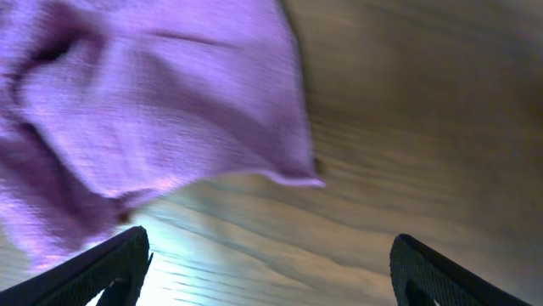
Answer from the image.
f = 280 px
Q1. What is the lateral distance, with direction, from the gripper tips to the purple cloth at column 151, row 96?
A1. Left by 6.8 cm

Q2. how far forward along the approach axis is the purple cloth at column 151, row 96 relative to the finger tips
A2. 8.5 cm

